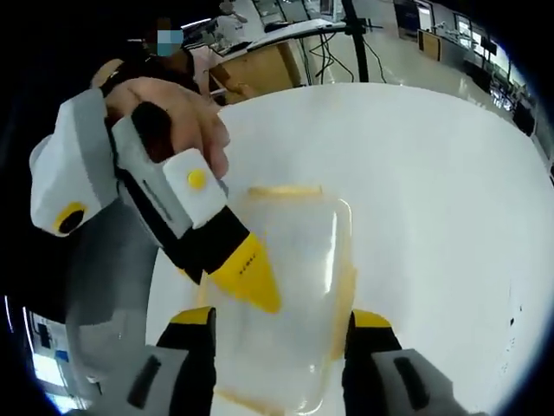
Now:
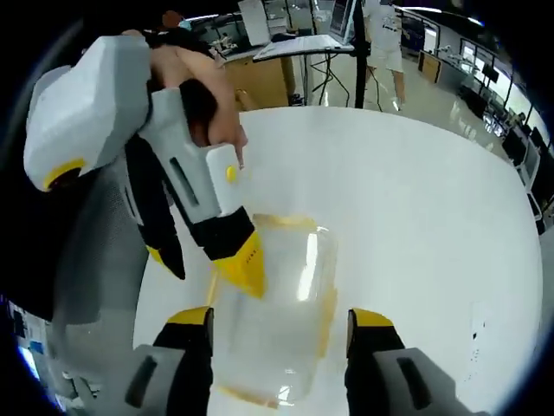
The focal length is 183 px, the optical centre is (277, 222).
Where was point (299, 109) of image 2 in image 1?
[299, 90]
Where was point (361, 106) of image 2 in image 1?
[364, 82]
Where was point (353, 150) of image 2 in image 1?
[359, 121]
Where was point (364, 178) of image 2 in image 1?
[375, 147]
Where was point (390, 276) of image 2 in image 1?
[416, 252]
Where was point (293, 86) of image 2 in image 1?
[296, 78]
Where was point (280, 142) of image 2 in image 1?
[282, 122]
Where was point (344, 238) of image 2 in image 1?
[358, 212]
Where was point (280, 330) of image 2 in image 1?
[289, 323]
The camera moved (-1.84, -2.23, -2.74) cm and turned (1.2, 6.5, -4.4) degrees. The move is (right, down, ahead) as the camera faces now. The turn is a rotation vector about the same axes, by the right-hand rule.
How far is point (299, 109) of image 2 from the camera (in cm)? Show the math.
In image 1: (299, 90)
Lens distortion: too large to triangulate
Depth by eye ≈ 38.8 cm
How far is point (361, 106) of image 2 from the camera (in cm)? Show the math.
In image 1: (364, 82)
Lens distortion: too large to triangulate
Depth by eye ≈ 56.4 cm
